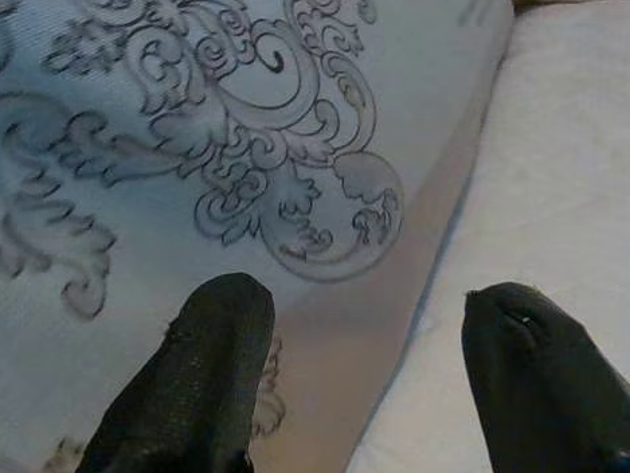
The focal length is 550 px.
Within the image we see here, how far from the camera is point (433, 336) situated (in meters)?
0.40

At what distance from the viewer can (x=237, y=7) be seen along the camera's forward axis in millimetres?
287

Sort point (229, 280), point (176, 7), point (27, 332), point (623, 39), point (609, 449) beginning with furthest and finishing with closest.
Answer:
point (623, 39) > point (176, 7) > point (27, 332) > point (229, 280) > point (609, 449)

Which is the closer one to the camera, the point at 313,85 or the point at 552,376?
the point at 552,376

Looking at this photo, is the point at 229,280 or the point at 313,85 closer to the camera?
the point at 229,280

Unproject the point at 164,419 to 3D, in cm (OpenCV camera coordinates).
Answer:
(-1.7, 2.1, 6.3)

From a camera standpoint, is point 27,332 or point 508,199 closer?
point 27,332

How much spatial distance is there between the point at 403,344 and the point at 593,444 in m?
0.34

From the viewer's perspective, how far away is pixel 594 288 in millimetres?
401

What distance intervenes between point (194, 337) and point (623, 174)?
21.18 inches

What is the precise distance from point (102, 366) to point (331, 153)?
0.584ft

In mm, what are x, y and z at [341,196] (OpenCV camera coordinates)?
(15, -22, 316)

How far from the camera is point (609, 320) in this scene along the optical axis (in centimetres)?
37.3

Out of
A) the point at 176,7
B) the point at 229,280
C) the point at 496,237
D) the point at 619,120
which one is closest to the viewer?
the point at 229,280

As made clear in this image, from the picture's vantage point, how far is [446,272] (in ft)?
1.49

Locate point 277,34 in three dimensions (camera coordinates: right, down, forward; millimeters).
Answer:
(-21, -110, 306)

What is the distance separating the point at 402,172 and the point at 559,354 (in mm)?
316

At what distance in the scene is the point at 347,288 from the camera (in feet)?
1.01

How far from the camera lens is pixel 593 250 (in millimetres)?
436

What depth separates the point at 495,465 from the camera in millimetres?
87

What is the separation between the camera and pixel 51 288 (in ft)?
0.60

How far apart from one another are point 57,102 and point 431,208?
291mm

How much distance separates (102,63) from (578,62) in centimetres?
71.0
